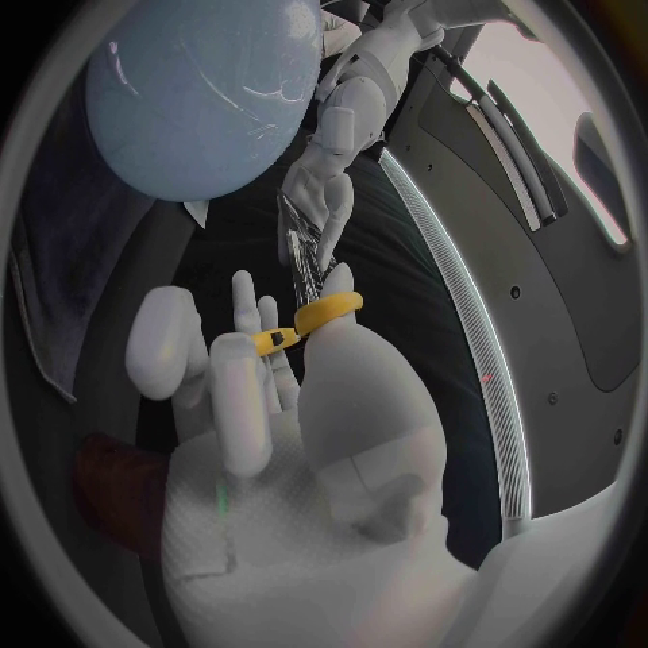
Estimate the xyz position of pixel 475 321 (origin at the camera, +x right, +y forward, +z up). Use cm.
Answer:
(119.6, 108.5, 1.0)

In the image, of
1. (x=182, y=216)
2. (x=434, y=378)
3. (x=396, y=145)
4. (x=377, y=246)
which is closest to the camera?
(x=182, y=216)

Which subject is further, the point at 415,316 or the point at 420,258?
the point at 420,258

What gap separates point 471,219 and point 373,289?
3.647 feet

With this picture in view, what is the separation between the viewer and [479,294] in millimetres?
1071

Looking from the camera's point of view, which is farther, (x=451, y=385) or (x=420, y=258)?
(x=420, y=258)

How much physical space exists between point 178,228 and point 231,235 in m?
0.533

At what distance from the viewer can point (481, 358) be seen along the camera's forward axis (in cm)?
101.8

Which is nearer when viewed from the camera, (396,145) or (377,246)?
(377,246)

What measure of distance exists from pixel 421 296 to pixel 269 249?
100.1cm

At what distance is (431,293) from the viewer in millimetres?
1196

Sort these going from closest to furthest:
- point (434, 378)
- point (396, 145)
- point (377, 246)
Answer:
point (434, 378), point (377, 246), point (396, 145)

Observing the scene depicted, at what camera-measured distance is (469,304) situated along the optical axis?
1.142 metres

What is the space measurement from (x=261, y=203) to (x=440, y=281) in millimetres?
1450

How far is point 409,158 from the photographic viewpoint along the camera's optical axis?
1656 millimetres

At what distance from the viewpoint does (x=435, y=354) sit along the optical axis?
95.8 cm

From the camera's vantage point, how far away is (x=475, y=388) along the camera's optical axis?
3.133ft

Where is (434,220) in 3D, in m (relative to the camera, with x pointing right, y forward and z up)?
(1.088, 1.420, 0.780)

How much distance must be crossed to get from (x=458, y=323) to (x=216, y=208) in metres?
1.743

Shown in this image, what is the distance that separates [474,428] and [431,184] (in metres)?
1.774

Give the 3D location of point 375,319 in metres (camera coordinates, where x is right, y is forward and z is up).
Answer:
(0.280, 0.870, 0.017)

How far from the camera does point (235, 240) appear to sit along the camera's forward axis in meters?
0.727

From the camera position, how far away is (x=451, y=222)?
4.189 ft
